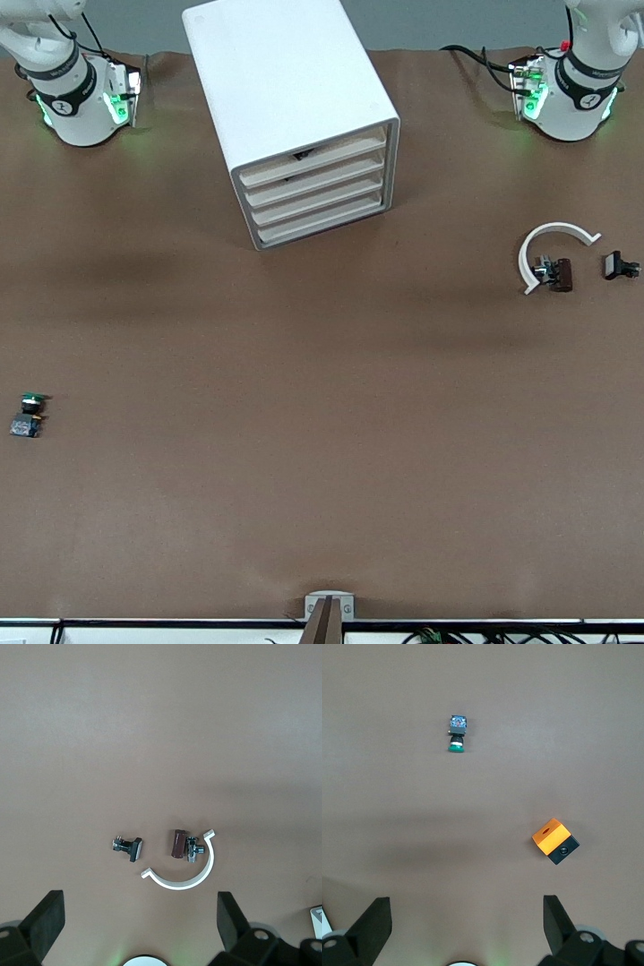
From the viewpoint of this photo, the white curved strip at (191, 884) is 24.3 in away.
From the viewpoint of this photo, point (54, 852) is 24.5 in away.
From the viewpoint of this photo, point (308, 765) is 22.6 in away.
